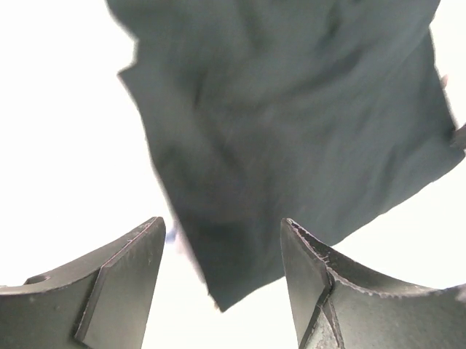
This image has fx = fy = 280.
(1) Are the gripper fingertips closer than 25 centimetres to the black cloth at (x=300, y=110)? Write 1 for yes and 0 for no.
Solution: 1
